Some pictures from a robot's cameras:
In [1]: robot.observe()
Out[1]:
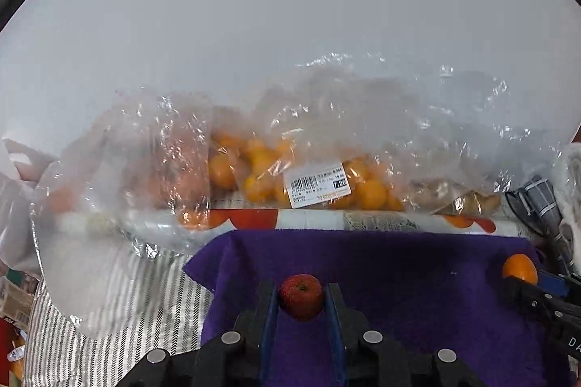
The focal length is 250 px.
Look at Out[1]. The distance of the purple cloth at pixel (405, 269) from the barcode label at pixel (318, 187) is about 4.2 inches.
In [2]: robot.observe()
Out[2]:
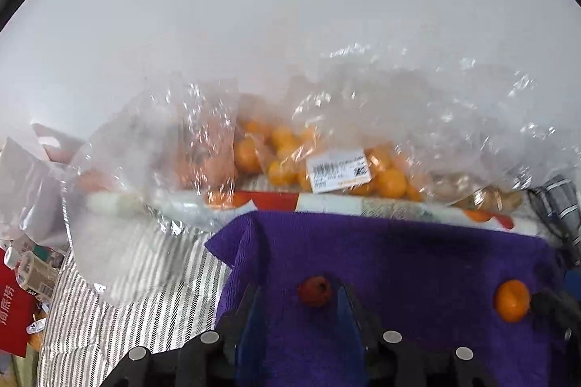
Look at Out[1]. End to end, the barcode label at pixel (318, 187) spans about 2.3 inches.
